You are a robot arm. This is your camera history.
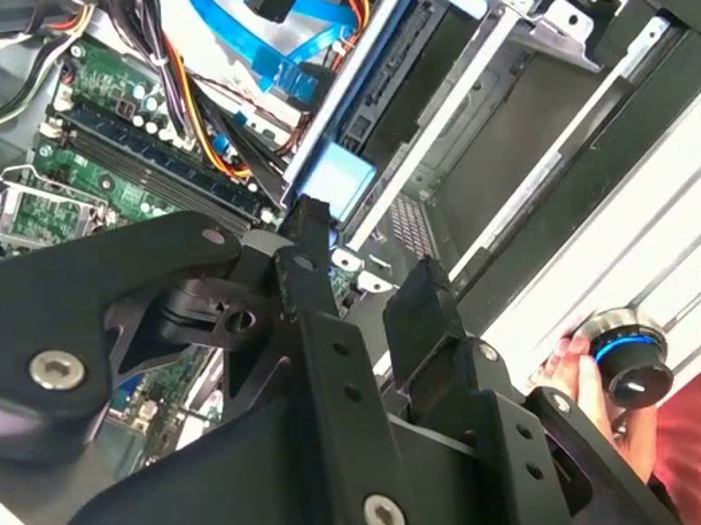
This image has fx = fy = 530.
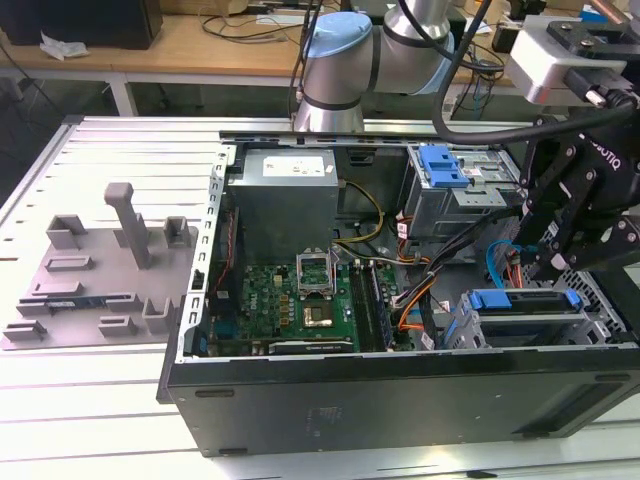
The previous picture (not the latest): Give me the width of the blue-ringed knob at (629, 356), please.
6 centimetres
